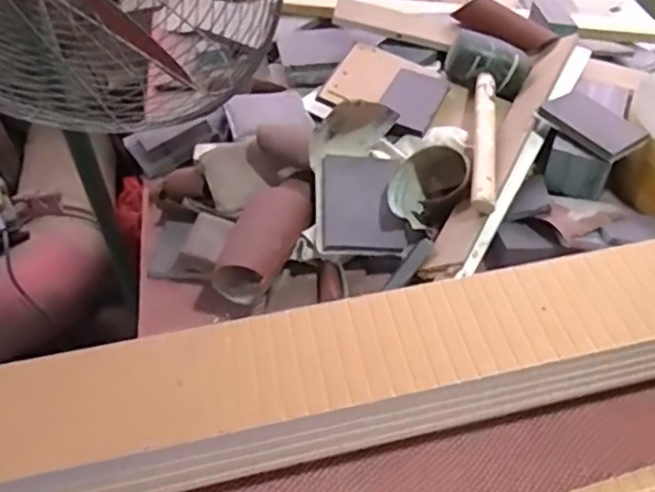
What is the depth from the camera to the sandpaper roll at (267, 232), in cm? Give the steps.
Edges: (308, 175), (229, 301)
Real span across the view ≈ 18.2 cm
Span in pixels = √((308 - 229)² + (301 - 175)²) = 149 px
Focal length ≈ 630 px
Distance = focal length × real span / span in pixels = 630 × 18.2 / 149 = 77.0 cm
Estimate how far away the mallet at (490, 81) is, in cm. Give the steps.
Edges: (521, 50), (477, 210)
Real span across the view ≈ 22.5 cm
Span in pixels = √((521 - 477)² + (210 - 50)²) = 166 px
Distance = focal length × real span / span in pixels = 630 × 22.5 / 166 = 85.4 cm
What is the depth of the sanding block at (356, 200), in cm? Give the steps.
Edges: (369, 156), (369, 256)
Real span across the view ≈ 12.5 cm
Span in pixels = 256 - 156 = 100 px
Distance = focal length × real span / span in pixels = 630 × 12.5 / 100 = 78.8 cm
